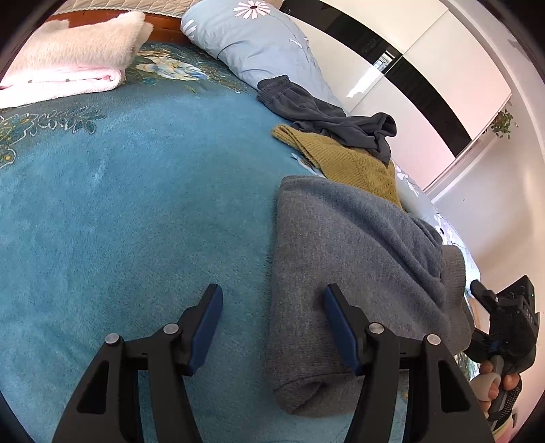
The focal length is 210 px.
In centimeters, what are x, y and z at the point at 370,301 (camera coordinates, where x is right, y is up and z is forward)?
(7.1, -4.8, 13.2)

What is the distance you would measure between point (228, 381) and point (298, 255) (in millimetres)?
96

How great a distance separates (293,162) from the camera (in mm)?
321

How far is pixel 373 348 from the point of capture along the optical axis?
0.065m

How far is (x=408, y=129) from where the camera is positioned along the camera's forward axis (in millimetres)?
1368

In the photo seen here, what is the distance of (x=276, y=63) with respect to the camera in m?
0.521

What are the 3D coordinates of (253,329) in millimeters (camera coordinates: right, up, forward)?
(-12, -61, 123)

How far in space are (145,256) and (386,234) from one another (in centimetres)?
18.8

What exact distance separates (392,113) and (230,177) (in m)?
1.831

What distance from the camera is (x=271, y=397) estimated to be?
98 millimetres

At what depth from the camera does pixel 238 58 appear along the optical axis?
1.640 feet

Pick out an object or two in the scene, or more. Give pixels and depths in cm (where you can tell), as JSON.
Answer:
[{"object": "light blue daisy-print pillow", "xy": [255, 44]}, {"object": "folded grey sweater", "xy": [358, 256], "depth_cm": 15.2}]

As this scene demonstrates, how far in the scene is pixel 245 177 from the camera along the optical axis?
0.220 meters

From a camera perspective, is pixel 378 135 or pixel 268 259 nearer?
pixel 268 259

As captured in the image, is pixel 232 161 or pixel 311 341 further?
pixel 232 161

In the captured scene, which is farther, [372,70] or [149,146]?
[372,70]

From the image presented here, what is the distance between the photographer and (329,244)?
0.503ft

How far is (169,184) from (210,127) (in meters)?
0.140
